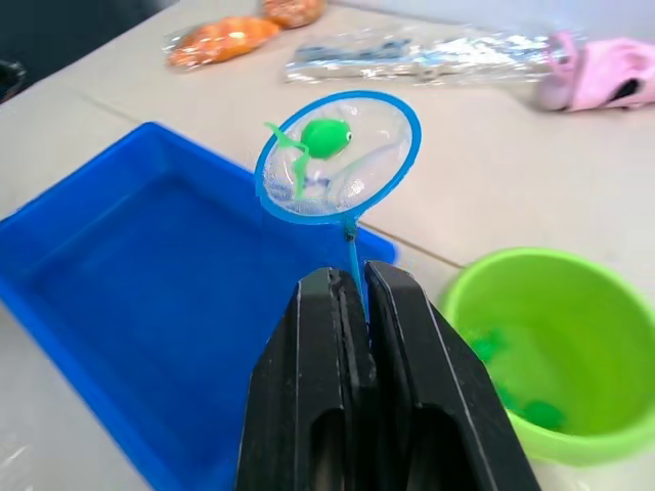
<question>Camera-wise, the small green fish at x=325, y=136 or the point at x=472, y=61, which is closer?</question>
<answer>The small green fish at x=325, y=136</answer>
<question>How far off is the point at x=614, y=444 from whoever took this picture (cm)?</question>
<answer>16.4 centimeters</answer>
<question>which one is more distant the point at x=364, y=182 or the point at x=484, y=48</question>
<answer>The point at x=484, y=48</answer>
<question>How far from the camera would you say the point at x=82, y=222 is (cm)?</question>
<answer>38.1 centimeters</answer>
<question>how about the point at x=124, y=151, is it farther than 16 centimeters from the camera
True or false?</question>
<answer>True</answer>
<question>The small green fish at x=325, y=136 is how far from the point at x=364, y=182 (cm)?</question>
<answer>3.3 centimeters</answer>
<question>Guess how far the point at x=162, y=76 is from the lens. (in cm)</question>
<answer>58.2 centimeters</answer>
